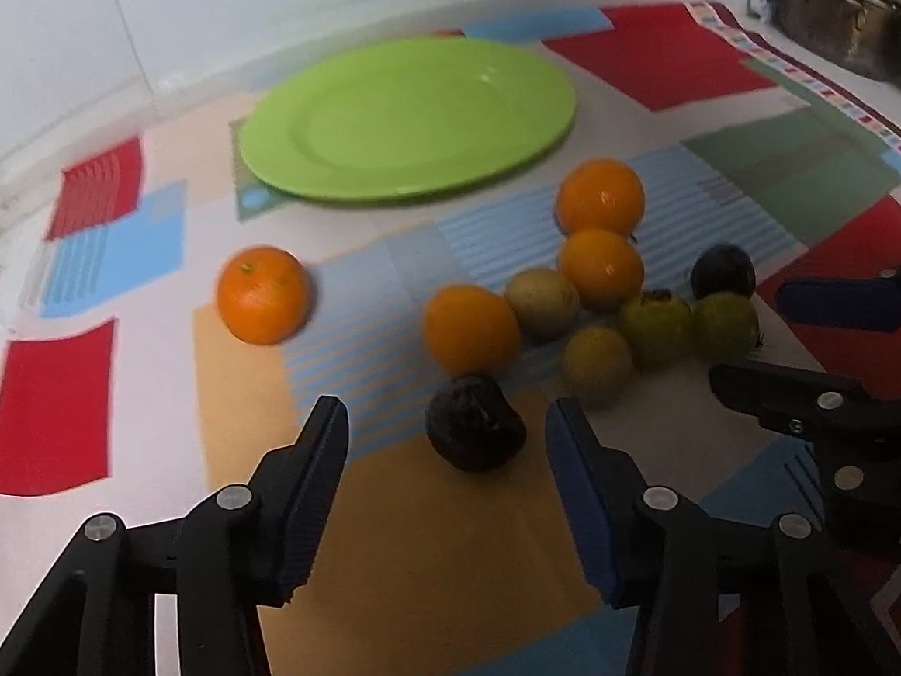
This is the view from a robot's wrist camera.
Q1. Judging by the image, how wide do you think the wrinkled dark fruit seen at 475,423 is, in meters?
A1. ~0.026 m

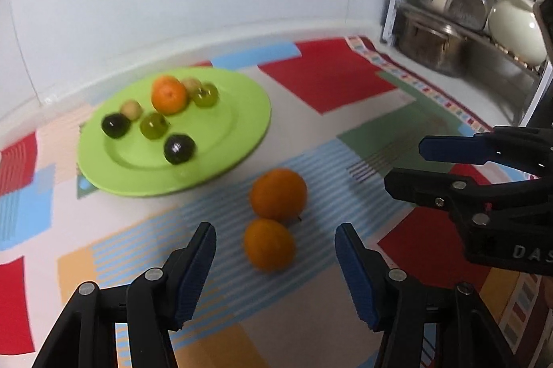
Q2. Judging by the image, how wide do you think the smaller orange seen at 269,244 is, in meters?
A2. ~0.031 m

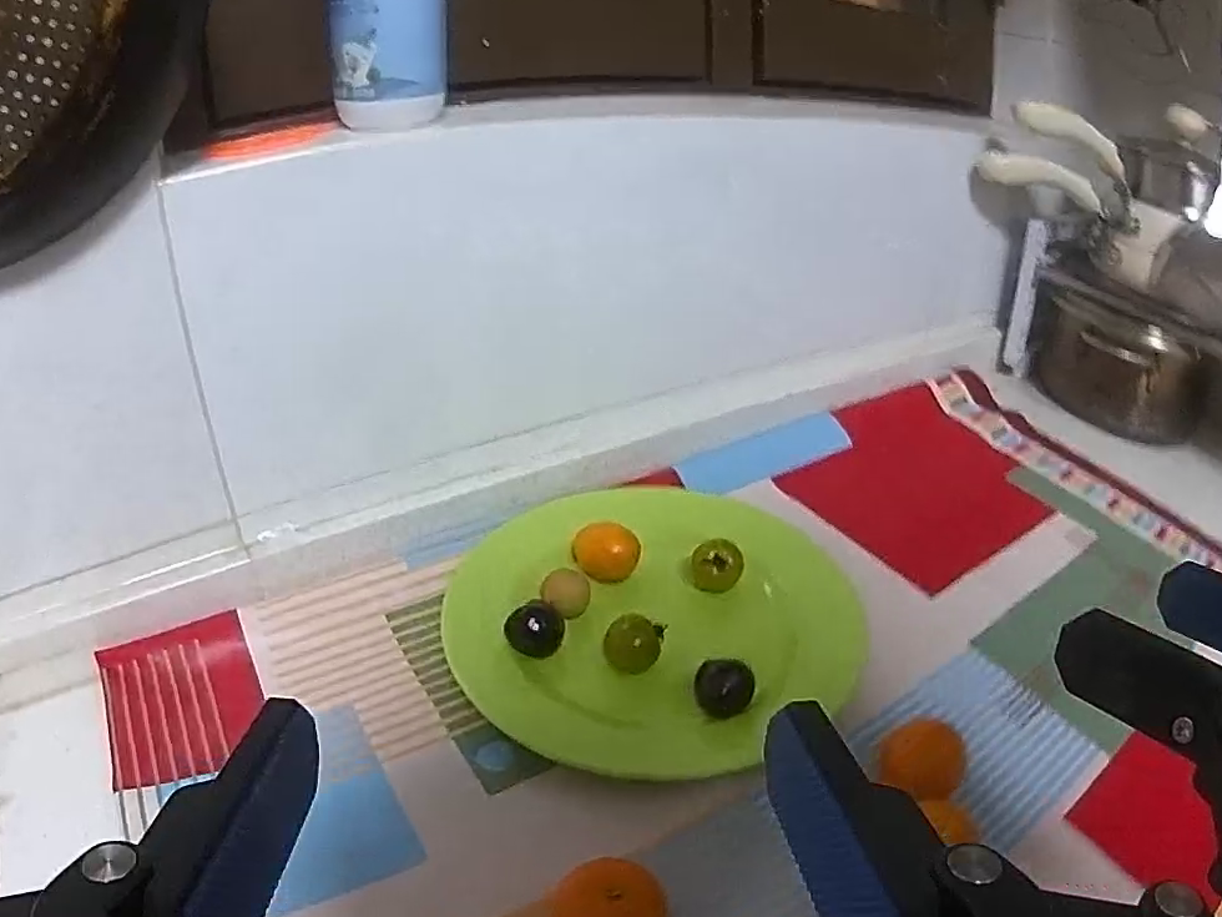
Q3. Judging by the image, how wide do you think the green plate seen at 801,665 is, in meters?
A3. ~0.211 m

